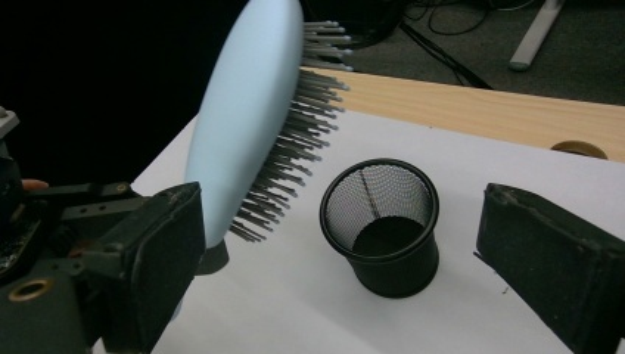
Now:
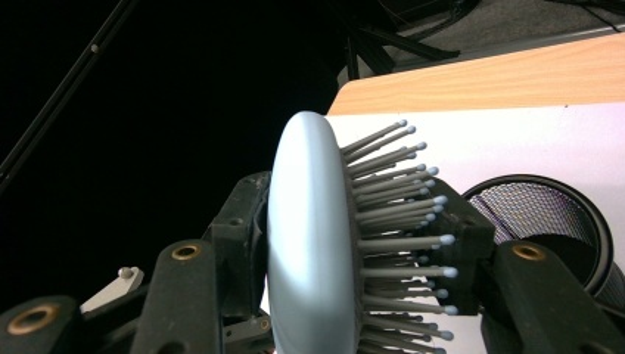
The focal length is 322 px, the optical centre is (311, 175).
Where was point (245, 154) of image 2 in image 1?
[130, 106]
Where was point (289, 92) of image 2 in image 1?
[196, 57]
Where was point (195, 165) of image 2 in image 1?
[61, 102]
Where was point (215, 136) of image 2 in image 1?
[98, 76]
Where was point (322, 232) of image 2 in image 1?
[269, 118]
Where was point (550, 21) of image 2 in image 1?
[431, 73]
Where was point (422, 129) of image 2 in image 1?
hidden
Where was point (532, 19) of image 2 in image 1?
[420, 67]
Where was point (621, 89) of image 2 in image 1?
[464, 126]
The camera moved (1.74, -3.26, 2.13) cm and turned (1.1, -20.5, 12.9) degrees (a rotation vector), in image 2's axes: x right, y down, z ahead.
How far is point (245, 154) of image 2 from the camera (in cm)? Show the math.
Same point in image 1: (130, 106)
Lens distortion: small
With the camera's turn undone = (130, 106) rotated by (-1.1, 20.5, -12.9) degrees = (252, 145)
Parallax in y = 145 - 154 = -9 px, too small to triangulate
Estimated depth ≈ 130.5 cm
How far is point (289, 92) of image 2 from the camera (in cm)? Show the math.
Same point in image 1: (196, 57)
Lens distortion: small
With the camera's turn undone = (196, 57) rotated by (-1.1, 20.5, -12.9) degrees = (295, 86)
Parallax in x = 295 - 289 = 6 px, too small to triangulate
Estimated depth ≈ 142.3 cm
